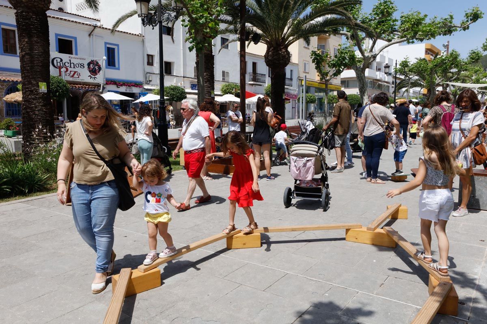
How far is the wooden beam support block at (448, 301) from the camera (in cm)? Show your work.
Opposite edges: (429, 274), (456, 315)
True size ≈ 38.1 cm
Size in the image = √((456 − 429)² + (315 − 274)²) = 49 px
Focal length ≈ 390 px
Depth = focal length × true size ÷ size in the image = 390 × 38.1 ÷ 49 = 303.2 cm
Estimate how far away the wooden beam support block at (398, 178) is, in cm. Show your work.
Opposite edges: (390, 179), (407, 177)
True size ≈ 35.7 cm
Size in the image = √((407 − 390)² + (179 − 177)²) = 17 px
Depth = focal length × true size ÷ size in the image = 390 × 35.7 ÷ 17 = 819.0 cm
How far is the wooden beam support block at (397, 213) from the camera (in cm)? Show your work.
Opposite edges: (387, 209), (408, 209)
True size ≈ 30.2 cm
Size in the image = 408 − 387 = 21 px
Depth = focal length × true size ÷ size in the image = 390 × 30.2 ÷ 21 = 560.9 cm
